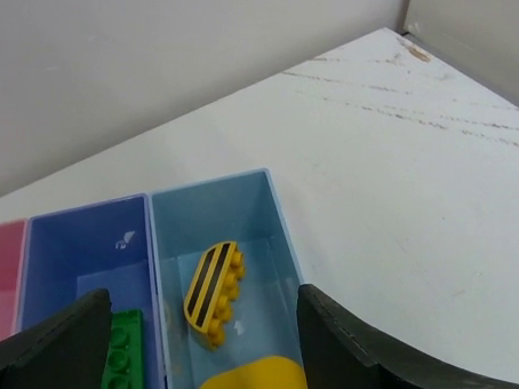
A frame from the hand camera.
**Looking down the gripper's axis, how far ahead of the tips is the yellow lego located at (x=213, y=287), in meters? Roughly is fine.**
0.07m.

